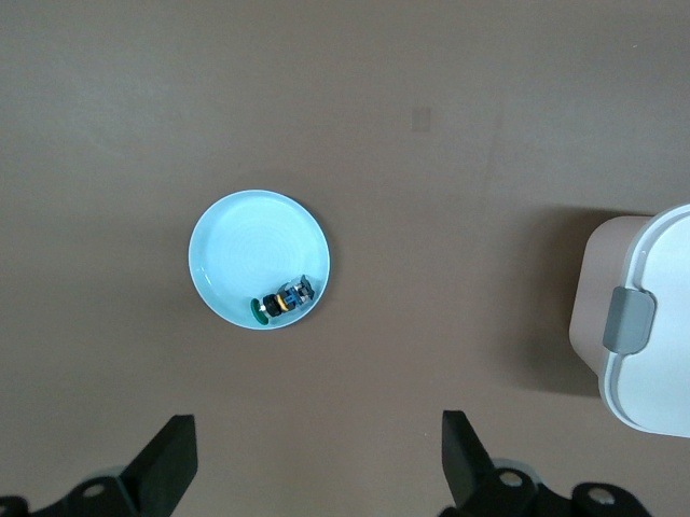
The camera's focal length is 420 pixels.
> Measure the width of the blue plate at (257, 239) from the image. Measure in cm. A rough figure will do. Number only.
18
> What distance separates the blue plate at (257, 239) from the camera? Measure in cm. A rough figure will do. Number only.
55
